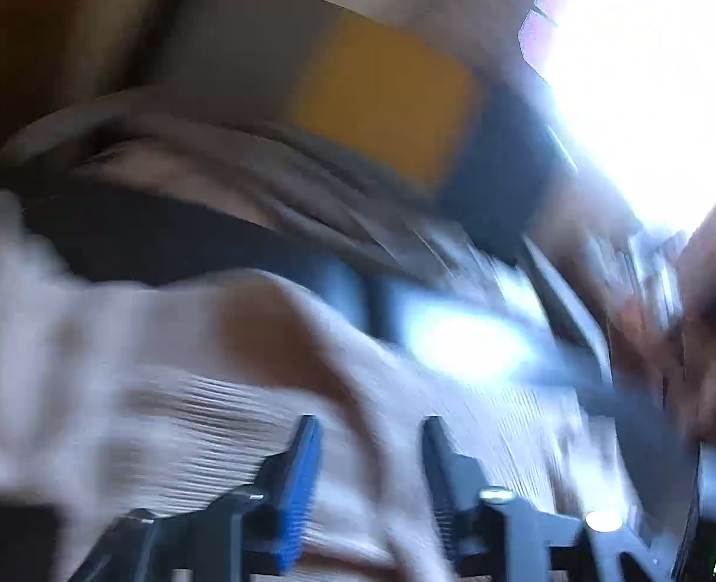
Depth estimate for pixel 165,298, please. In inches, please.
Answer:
8.1in
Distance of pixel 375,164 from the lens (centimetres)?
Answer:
70.4cm
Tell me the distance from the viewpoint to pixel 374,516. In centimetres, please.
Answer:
15.3cm
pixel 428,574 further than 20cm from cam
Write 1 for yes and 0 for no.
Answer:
0
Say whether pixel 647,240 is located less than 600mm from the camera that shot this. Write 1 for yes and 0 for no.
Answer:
0
